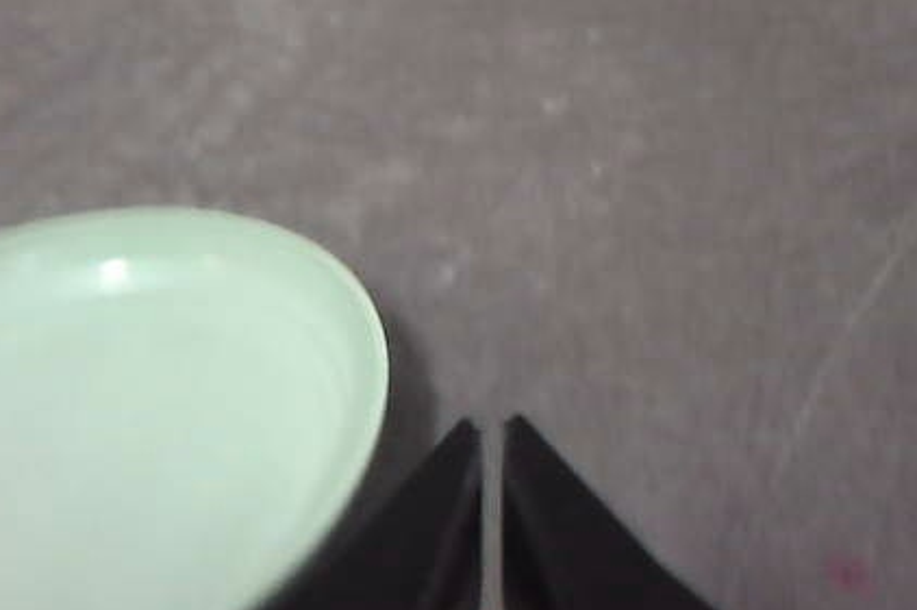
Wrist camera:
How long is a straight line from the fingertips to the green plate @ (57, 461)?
218 millimeters
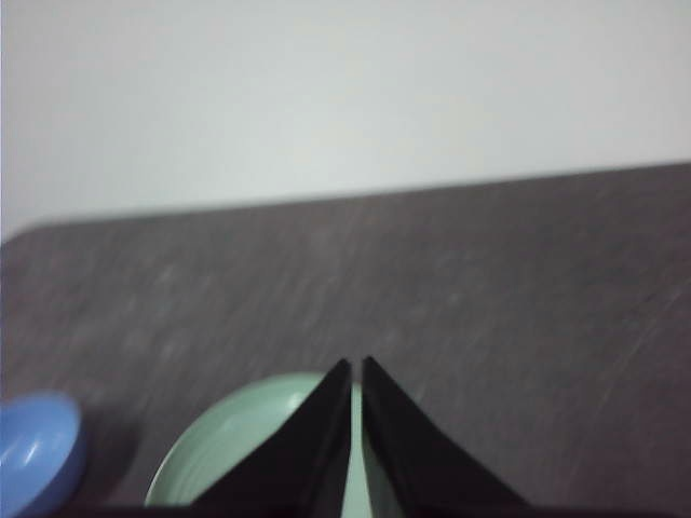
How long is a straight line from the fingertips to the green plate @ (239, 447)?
347 millimeters
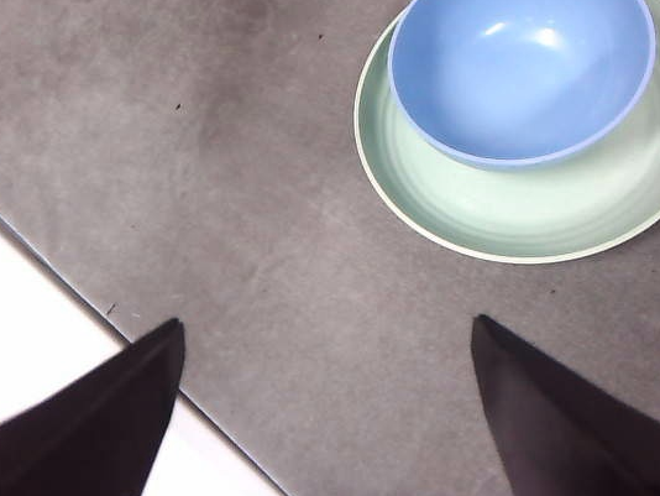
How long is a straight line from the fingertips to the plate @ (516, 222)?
234 millimeters
